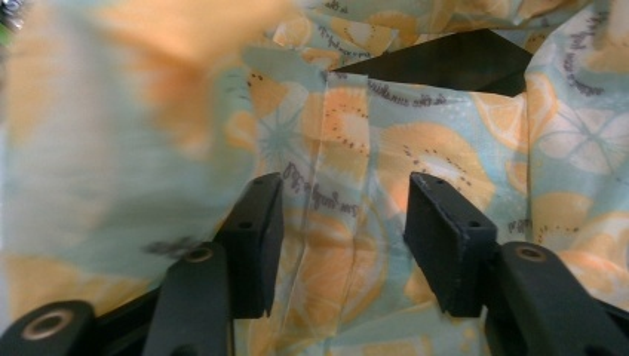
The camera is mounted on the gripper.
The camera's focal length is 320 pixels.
1. Give the range difference of point column 442, row 288 relative to point column 552, row 303.
[A] 0.083 m [B] 0.029 m [C] 0.049 m
B
2. Estimate depth: point column 260, row 276.
[A] 0.074 m [B] 0.037 m
A
3. Do you think point column 405, row 292 or point column 68, row 97 is closer to the camera?
[A] point column 68, row 97 [B] point column 405, row 292
A
4. So how far away from us is point column 134, row 249 in this picture?
[A] 0.039 m [B] 0.065 m [C] 0.111 m
B
5. What's the camera's distance to point column 40, row 64?
[A] 0.019 m [B] 0.061 m [C] 0.034 m [D] 0.010 m
B
6. Could you work out the distance between point column 260, row 276 and point column 405, row 292?
[A] 0.201 m [B] 0.423 m [C] 0.046 m [D] 0.096 m
D
7. what is distance between point column 442, row 288 and point column 552, row 303
[A] 0.018 m [B] 0.031 m [C] 0.011 m [D] 0.006 m
B
